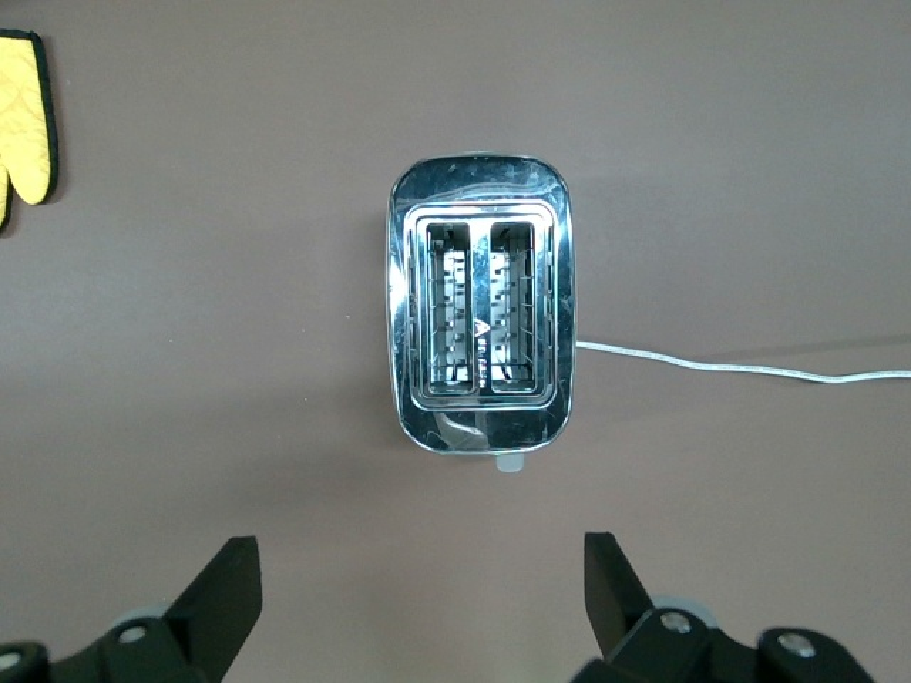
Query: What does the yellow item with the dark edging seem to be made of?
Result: Quilted fabric
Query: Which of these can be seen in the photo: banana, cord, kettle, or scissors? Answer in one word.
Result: Cord
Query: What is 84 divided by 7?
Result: 84 divided by 7 is 12.
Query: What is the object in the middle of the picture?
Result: It is a shiny two-slot toaster seen from above.
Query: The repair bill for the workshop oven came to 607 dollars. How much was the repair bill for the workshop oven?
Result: 607 dollars
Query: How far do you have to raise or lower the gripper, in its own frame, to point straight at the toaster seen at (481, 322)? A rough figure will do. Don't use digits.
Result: Four centimetres up
